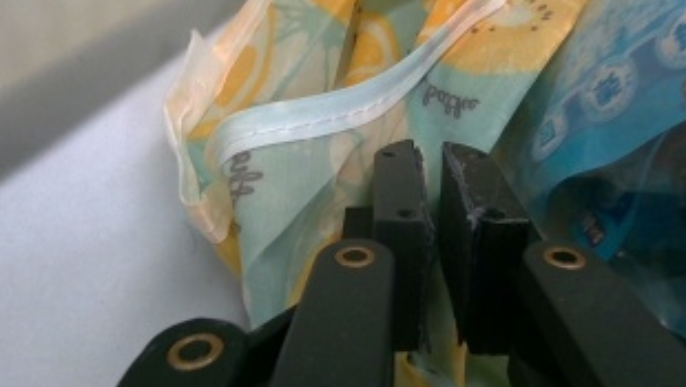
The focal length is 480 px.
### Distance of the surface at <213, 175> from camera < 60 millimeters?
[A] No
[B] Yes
A

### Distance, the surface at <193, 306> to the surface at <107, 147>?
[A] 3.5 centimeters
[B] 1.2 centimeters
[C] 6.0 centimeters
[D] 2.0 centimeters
A

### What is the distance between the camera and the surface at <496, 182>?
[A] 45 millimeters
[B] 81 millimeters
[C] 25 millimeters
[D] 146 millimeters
B

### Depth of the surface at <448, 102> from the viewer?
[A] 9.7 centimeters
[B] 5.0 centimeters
A

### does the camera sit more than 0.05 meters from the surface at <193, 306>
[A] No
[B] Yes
B

